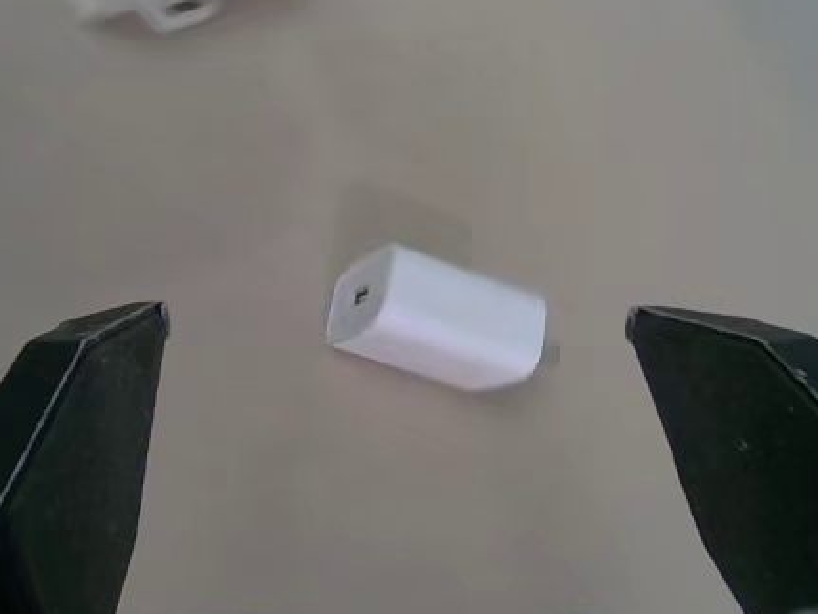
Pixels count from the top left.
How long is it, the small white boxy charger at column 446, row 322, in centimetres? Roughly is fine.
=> Approximately 6 cm.
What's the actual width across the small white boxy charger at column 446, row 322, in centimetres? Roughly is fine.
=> I'd estimate 3 cm.
